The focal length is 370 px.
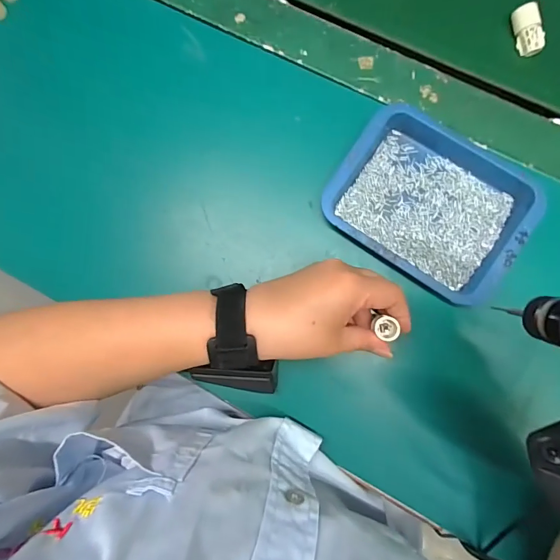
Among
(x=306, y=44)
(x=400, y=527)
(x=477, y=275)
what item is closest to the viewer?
(x=477, y=275)

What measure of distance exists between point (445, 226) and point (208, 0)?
0.309m

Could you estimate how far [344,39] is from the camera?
0.345m

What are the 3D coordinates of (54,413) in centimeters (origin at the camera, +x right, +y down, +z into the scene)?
(-15.6, 9.2, 25.7)

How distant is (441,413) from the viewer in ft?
1.138

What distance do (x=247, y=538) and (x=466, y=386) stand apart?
9.26 inches

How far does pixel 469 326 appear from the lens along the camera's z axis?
342 millimetres

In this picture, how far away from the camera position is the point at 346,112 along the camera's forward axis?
1.126ft

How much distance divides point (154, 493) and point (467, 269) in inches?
11.15

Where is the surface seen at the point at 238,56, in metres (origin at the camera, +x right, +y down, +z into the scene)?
(-0.039, -0.212, 0.350)

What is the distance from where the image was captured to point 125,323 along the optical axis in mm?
289

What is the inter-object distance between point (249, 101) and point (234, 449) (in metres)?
0.299

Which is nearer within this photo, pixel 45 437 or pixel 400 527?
pixel 45 437

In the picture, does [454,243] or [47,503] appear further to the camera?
[454,243]

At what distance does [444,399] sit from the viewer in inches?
13.67

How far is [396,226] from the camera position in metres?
0.329

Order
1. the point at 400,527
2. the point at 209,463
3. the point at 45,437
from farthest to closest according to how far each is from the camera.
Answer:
the point at 400,527 > the point at 45,437 > the point at 209,463

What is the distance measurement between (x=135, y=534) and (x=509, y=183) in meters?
0.364

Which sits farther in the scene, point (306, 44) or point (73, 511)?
point (306, 44)

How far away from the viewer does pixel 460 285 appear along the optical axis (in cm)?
32.2

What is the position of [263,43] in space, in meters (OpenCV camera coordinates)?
(-0.016, -0.223, 0.348)

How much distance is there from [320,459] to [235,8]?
0.419 m

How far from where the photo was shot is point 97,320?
287 mm
